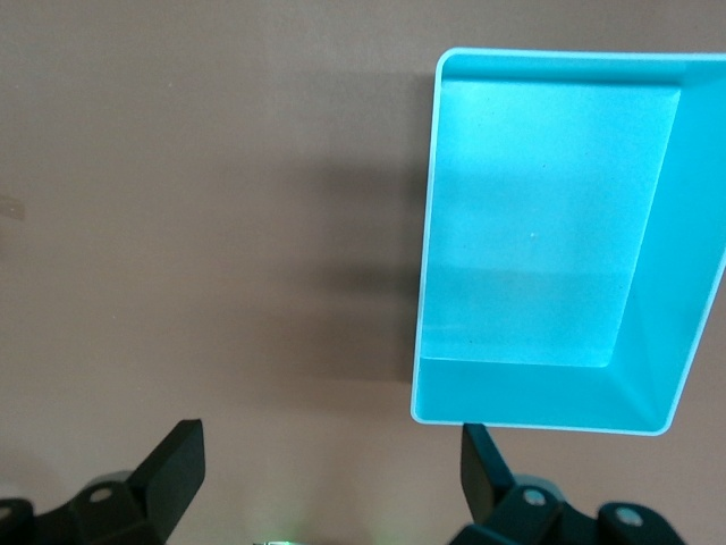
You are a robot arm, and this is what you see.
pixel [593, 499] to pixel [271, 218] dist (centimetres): 54.0
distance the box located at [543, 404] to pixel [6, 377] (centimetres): 64.1
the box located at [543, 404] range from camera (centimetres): 43.6
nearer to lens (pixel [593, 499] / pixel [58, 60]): pixel [58, 60]
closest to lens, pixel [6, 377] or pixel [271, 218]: pixel [271, 218]
